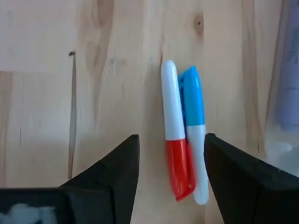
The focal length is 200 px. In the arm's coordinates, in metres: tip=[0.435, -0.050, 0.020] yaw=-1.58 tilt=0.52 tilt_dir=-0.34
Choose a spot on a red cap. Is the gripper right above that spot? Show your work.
Red cap: at (172, 149)
Spot straight below the gripper: (167, 145)
Offset right in the image: about 0.003 m
Offset up in the image: about -0.002 m
Image right, in the arm's axes = (cos(yaw), sin(yaw)) = (cos(-1.58), sin(-1.58)) = (-0.009, -1.000)
Image up, in the arm's axes = (-sin(yaw), cos(yaw)) = (1.000, -0.009)
Move = offset right * image right + offset up * image up = 0.003 * (-0.009, -1.000) + (-0.002) * (1.000, -0.009) = (-0.002, -0.003) m
Goal = tip + move = (0.435, -0.050) + (-0.002, -0.003) = (0.433, -0.053) m
Length of the move = sqrt((-0.002)^2 + (-0.003)^2) = 0.004 m
Lined up (within 0.02 m)? 0.004 < 0.02, so yes
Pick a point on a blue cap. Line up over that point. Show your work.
Blue cap: at (192, 118)
Spot straight below the gripper: (167, 145)
Offset right in the image: about 0.016 m
Offset up in the image: about 0.017 m
Image right, in the arm's axes = (cos(yaw), sin(yaw)) = (cos(-1.58), sin(-1.58)) = (-0.009, -1.000)
Image up, in the arm's axes = (-sin(yaw), cos(yaw)) = (1.000, -0.009)
Move = offset right * image right + offset up * image up = 0.016 * (-0.009, -1.000) + 0.017 * (1.000, -0.009) = (0.017, -0.016) m
Goal = tip + move = (0.435, -0.050) + (0.017, -0.016) = (0.452, -0.066) m
Length of the move = sqrt(0.017^2 + (-0.016)^2) = 0.023 m
Lined up before the move (within 0.02 m)? 0.023 >= 0.02, so no
